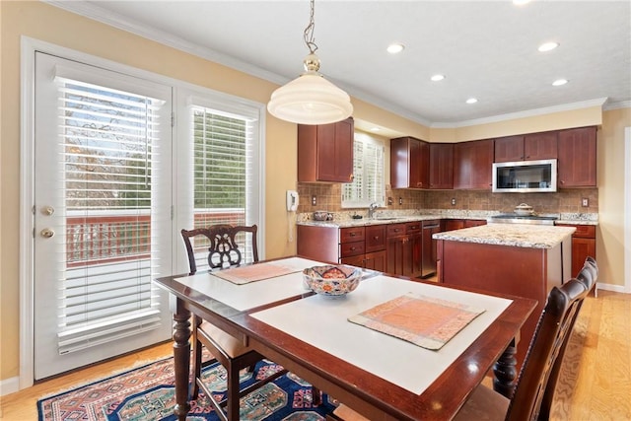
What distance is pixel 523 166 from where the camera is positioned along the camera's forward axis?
4473 millimetres

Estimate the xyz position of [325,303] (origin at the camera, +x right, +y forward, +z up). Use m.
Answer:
(0.04, 1.17, -0.35)

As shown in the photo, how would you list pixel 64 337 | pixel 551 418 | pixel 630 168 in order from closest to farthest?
pixel 551 418 → pixel 64 337 → pixel 630 168

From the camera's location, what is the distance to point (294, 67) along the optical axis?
302 centimetres

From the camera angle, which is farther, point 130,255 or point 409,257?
point 409,257

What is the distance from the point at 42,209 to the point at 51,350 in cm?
90

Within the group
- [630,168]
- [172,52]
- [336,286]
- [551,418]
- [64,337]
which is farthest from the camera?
[630,168]

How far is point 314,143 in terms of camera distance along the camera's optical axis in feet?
11.0

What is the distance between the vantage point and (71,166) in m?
2.03

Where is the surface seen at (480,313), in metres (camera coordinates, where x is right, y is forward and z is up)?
(0.56, 1.05, -0.35)

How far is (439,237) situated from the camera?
2.33 meters

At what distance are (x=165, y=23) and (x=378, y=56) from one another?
1.76 meters

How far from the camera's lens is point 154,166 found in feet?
7.89

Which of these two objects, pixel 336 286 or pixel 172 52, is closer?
pixel 336 286

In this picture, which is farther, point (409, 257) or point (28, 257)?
point (409, 257)

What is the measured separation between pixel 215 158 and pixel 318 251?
141cm

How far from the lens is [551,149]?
14.0 ft

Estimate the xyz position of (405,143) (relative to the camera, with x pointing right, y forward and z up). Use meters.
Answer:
(1.41, 4.82, 1.04)

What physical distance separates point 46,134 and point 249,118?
153 cm

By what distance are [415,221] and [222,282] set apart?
3.38 meters

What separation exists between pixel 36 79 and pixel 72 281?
1.29m

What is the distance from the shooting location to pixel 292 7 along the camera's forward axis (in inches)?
81.9

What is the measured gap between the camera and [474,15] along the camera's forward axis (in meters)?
2.18
